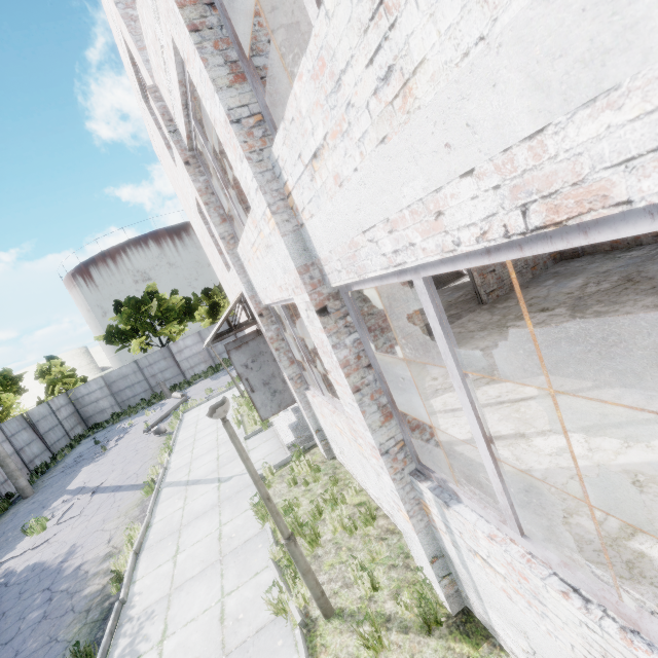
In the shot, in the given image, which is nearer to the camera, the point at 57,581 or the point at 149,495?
the point at 57,581

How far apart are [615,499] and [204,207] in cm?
793

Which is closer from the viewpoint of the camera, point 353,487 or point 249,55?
point 249,55

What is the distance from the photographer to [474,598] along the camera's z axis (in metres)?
3.54

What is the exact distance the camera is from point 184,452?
12914mm

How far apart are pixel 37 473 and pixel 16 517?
7.11 m

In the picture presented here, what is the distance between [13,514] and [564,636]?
21.1 m

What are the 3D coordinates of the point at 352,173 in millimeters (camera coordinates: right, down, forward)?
(136, -918, 1938)

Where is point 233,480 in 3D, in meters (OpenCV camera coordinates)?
(-2.65, 4.22, 9.16)

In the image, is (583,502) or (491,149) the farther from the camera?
(583,502)

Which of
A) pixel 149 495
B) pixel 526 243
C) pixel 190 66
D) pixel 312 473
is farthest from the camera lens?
pixel 149 495

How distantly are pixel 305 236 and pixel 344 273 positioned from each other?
67 centimetres

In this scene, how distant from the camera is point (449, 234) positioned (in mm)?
1479

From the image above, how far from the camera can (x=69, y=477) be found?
1662 cm

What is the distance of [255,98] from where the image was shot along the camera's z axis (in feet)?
9.68

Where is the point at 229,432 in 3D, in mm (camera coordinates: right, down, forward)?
(-1202, 1251, 3984)

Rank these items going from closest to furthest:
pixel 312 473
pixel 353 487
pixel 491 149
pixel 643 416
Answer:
pixel 491 149 → pixel 643 416 → pixel 353 487 → pixel 312 473

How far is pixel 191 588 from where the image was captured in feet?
19.8

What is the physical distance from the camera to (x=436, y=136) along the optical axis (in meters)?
1.30

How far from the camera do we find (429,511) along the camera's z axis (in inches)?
140

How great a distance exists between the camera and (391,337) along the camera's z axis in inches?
137

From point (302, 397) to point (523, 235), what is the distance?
7087 mm

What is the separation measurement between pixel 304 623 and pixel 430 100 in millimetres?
5846
